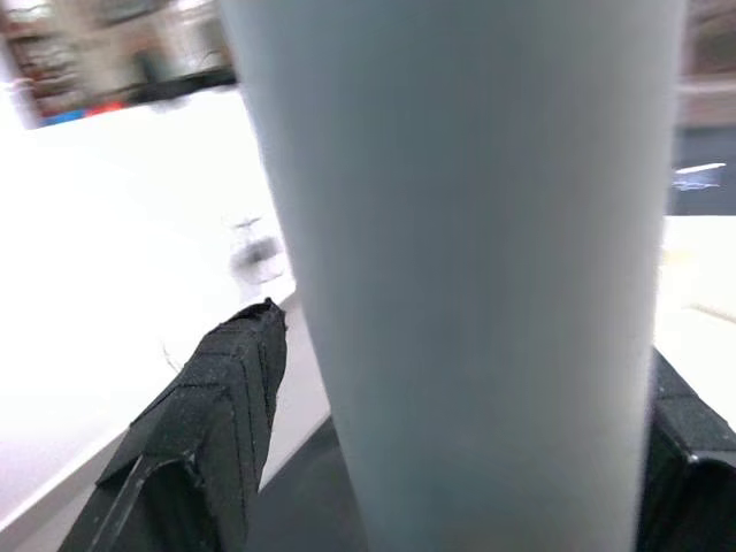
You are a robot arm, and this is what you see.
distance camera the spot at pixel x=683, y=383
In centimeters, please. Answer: 6.9 cm.
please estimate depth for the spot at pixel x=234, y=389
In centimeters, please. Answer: 7.0 cm.
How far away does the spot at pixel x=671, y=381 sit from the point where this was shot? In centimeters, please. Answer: 6.9 cm.
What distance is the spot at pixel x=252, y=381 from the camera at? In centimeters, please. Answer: 7.9 cm.
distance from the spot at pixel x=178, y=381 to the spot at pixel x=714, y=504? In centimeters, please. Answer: 7.5 cm.
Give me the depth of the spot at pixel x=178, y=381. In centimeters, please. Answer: 7.0 cm.
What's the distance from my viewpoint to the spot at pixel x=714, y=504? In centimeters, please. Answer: 5.9 cm.
